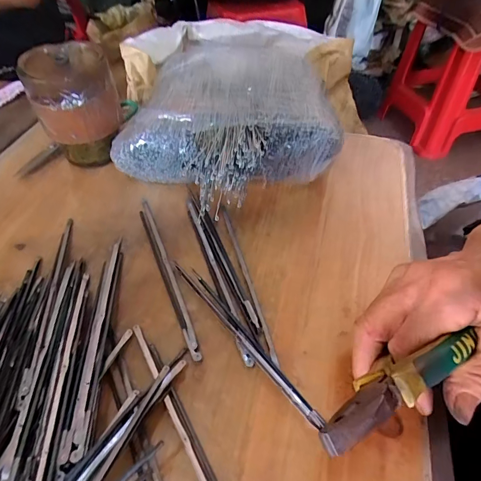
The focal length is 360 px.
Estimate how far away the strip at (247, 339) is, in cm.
26.9
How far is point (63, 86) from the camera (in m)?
0.352
